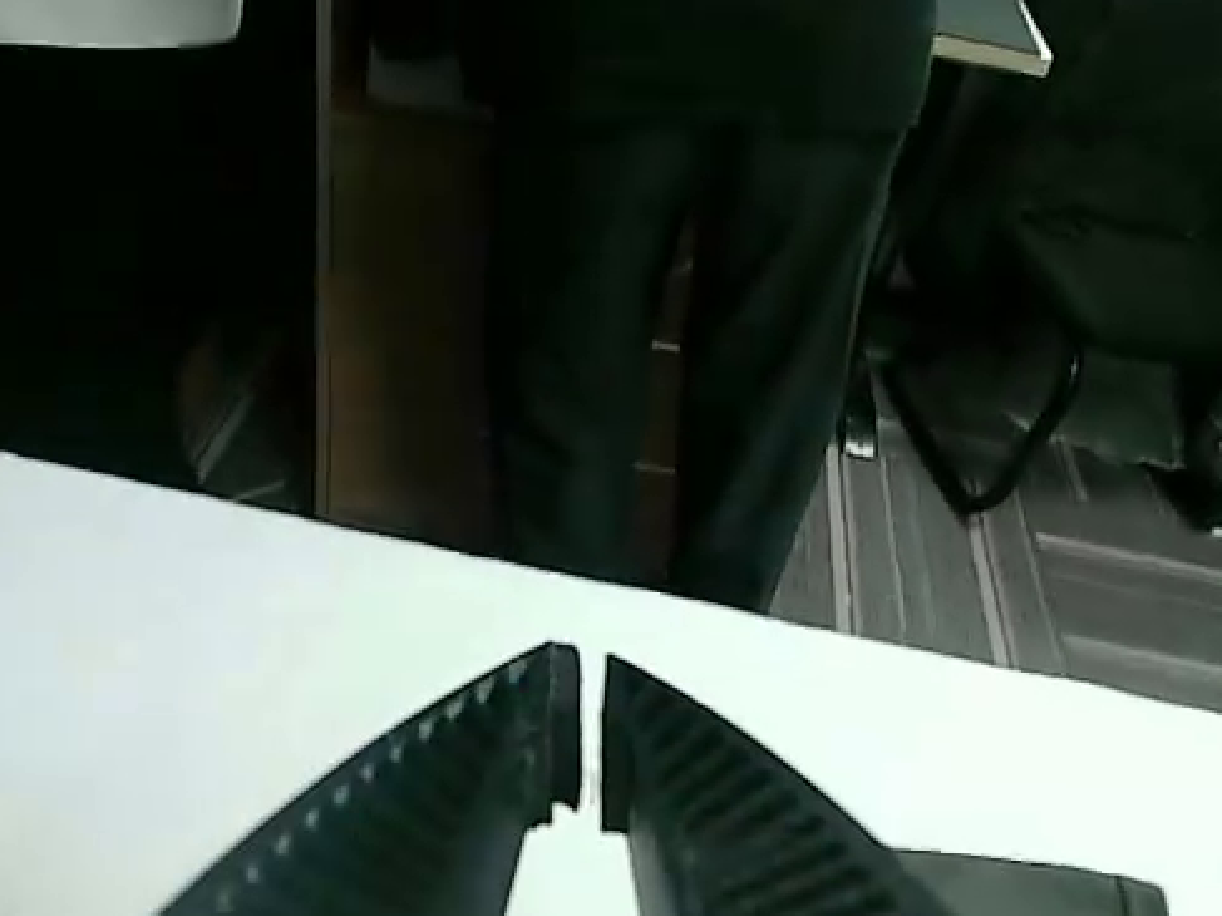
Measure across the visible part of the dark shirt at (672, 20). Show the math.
True span: about 34.0 cm
Endpoints: (503, 20), (934, 20)
Span in pixels = 934 - 503 = 431 px
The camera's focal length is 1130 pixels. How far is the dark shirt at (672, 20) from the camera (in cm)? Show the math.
Distance = focal length * true span / span in pixels = 1130 * 34.0 / 431 = 89.1 cm
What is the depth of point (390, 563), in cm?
56.9
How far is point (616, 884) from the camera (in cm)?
45.6
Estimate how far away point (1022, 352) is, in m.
1.983
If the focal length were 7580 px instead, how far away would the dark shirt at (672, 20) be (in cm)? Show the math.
Distance = focal length * true span / span in pixels = 7580 * 34.0 / 431 = 598.0 cm
